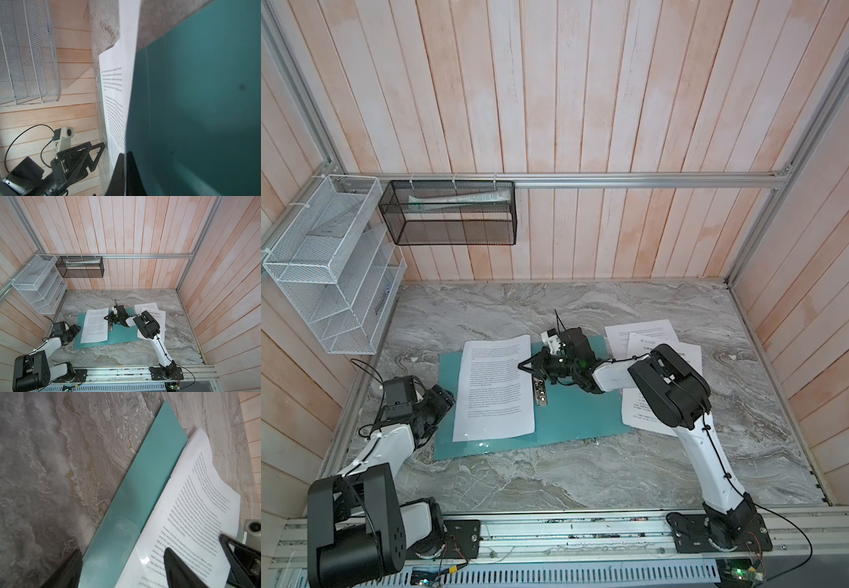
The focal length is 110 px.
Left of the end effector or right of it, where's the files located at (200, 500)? right
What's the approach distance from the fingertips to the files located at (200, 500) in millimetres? 106 mm
